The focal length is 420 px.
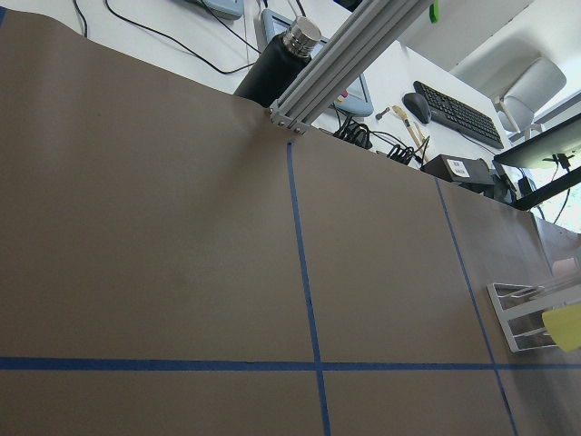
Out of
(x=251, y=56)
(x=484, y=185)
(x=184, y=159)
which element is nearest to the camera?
(x=184, y=159)

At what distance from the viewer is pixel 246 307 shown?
1.625 feet

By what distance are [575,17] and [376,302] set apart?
2.303 m

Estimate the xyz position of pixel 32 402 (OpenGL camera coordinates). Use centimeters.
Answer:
(-20.8, -14.7, -33.8)

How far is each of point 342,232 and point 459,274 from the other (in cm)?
29.2

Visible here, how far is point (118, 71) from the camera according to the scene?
542 mm

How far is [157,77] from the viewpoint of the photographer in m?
0.575

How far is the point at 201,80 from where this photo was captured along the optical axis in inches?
30.77

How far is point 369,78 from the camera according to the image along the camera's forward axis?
1.183 m

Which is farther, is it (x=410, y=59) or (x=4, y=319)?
(x=410, y=59)

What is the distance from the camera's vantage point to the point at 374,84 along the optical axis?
3.897 ft

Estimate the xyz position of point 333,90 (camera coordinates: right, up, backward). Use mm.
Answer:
(63, 192, -622)

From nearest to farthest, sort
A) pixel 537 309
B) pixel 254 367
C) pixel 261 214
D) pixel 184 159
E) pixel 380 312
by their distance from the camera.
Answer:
1. pixel 254 367
2. pixel 184 159
3. pixel 261 214
4. pixel 380 312
5. pixel 537 309

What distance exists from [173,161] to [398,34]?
1.095 feet

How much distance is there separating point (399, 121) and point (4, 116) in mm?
969

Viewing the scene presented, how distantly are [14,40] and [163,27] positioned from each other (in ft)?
1.174

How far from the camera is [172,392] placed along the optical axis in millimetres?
404

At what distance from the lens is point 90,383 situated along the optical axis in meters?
0.367

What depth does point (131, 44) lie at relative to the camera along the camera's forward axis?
0.720 m

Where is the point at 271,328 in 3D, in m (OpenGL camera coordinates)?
(-0.023, -0.128, -0.502)

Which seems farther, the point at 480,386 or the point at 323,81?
the point at 480,386

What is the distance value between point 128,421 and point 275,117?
45.9cm

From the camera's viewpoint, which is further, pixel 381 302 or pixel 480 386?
pixel 480 386
